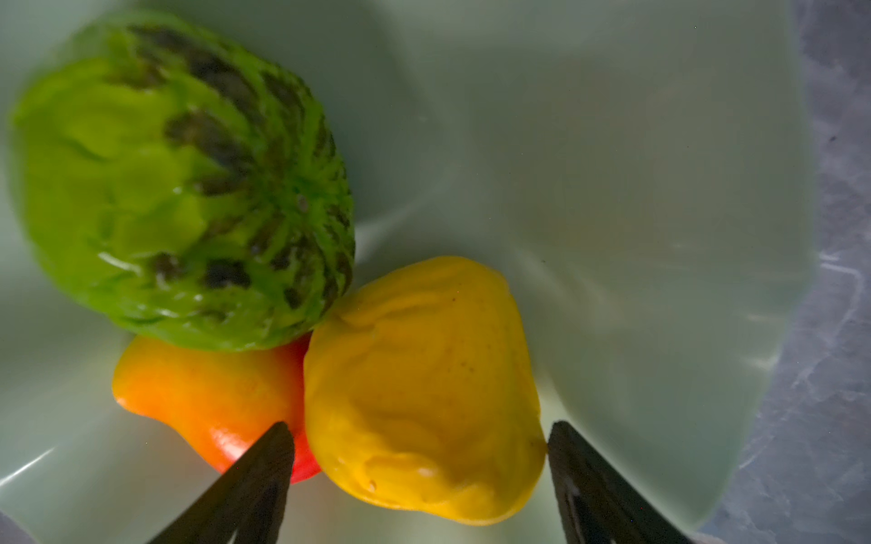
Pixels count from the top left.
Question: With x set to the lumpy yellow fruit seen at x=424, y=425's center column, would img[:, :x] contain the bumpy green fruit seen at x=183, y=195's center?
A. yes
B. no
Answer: A. yes

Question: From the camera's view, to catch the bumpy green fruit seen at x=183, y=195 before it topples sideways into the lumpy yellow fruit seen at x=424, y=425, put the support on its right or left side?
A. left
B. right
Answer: B. right

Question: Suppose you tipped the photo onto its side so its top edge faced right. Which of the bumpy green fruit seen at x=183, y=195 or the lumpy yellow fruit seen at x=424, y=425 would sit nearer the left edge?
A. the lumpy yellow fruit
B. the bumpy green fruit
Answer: A. the lumpy yellow fruit

